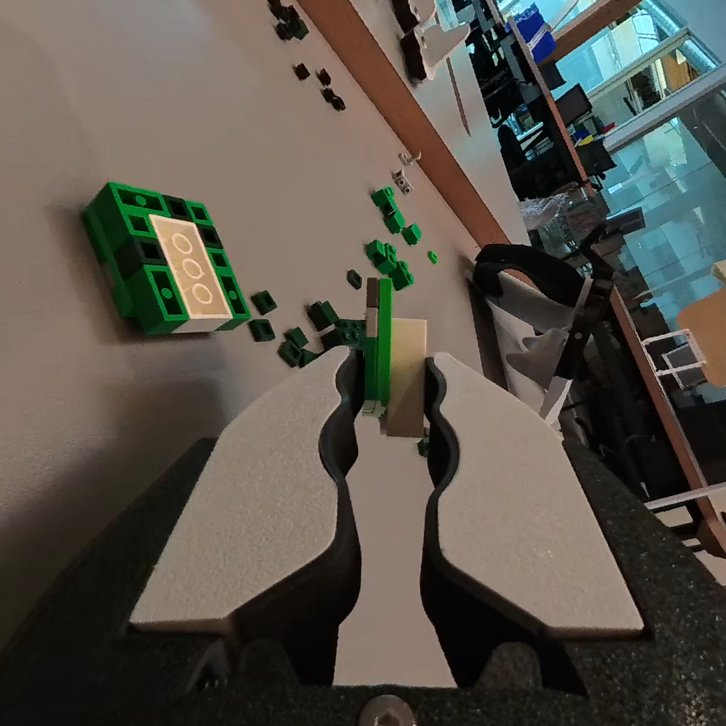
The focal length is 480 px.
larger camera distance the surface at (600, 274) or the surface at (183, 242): surface at (600, 274)
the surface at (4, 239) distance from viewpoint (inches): 4.9
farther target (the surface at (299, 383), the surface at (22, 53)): surface at (22, 53)
